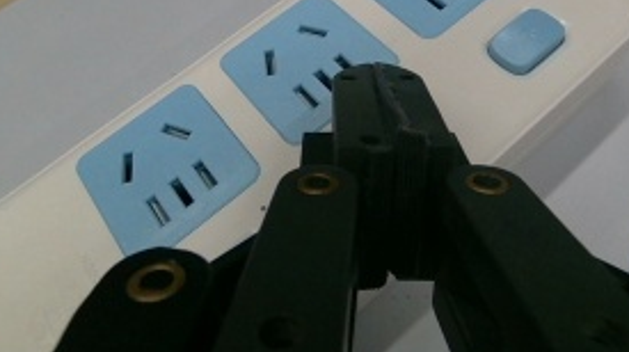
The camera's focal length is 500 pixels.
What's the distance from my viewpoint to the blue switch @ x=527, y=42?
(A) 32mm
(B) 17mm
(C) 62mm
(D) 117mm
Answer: (D)
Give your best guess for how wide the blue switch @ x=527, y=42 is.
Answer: 12mm
